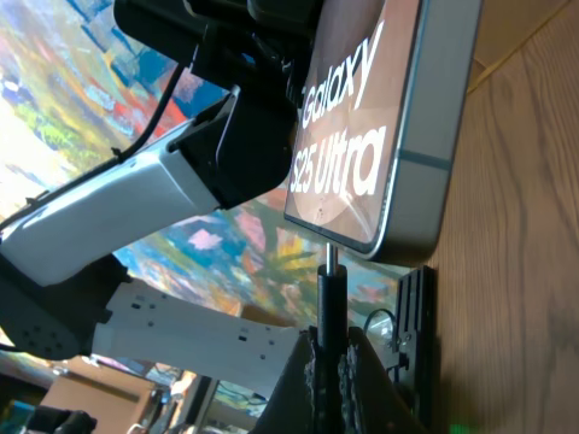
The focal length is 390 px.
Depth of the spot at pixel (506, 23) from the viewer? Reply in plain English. About 598 millimetres from the camera.
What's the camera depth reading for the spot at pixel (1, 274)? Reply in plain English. It's 311 millimetres away.
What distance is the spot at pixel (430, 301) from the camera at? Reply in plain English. Depth: 516 millimetres.
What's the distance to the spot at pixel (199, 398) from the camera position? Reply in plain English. 1355 millimetres from the camera.
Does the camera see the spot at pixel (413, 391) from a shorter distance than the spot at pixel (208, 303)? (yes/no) Yes
